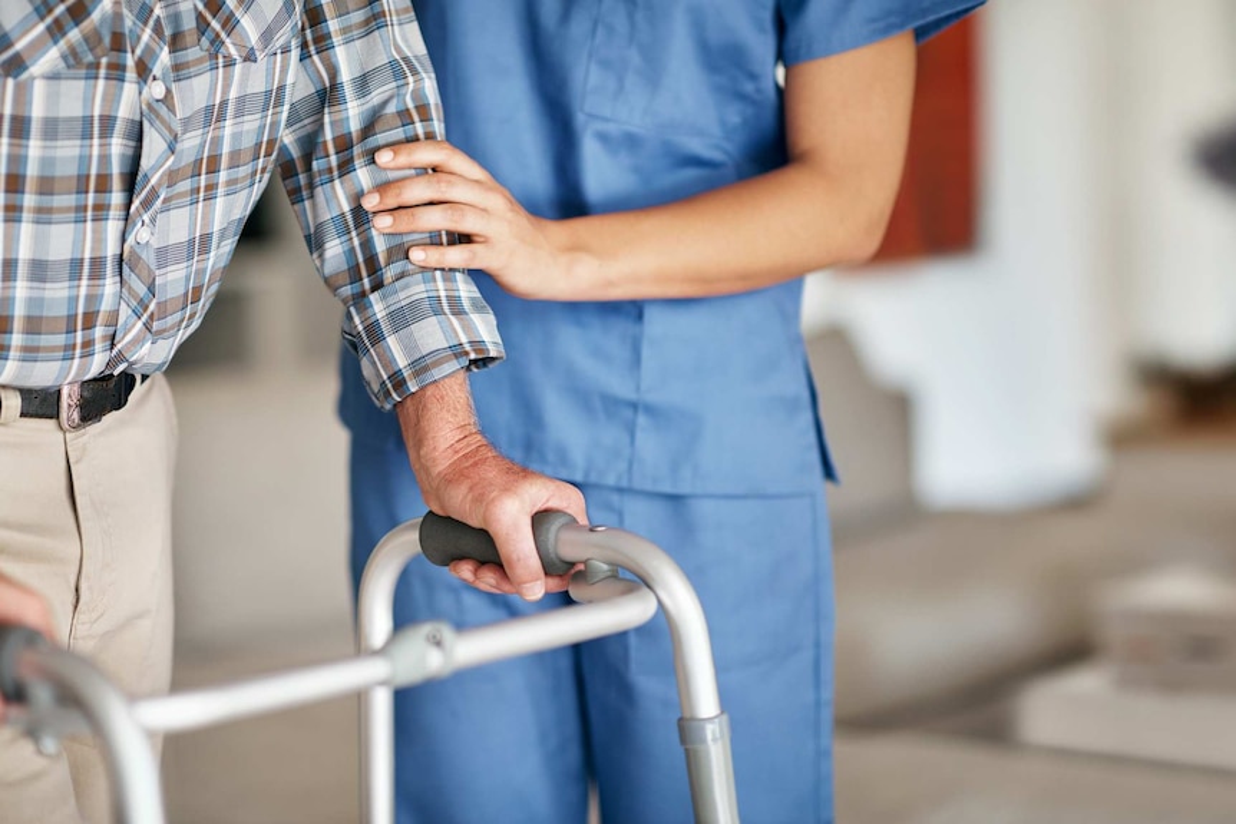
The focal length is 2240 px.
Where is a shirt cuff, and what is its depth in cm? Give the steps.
Pixel: (420, 333)
Opposite edges: (356, 353), (491, 310)
Size in pixels = √((491 − 356)² + (353 − 310)²) = 142 px
Actual size ≈ 11.6 cm
Distance = focal length × actual size ÷ size in pixels = 2240 × 11.6 ÷ 142 = 183.0 cm
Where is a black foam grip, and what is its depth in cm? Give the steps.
Pixel: (483, 548)
Opposite edges: (420, 540), (577, 522)
Size in pixels = √((577 − 420)² + (540 − 522)²) = 158 px
Actual size ≈ 11.9 cm
Distance = focal length × actual size ÷ size in pixels = 2240 × 11.9 ÷ 158 = 168.7 cm
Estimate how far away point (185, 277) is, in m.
1.850
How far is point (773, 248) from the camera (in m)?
1.973
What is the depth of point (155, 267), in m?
1.811
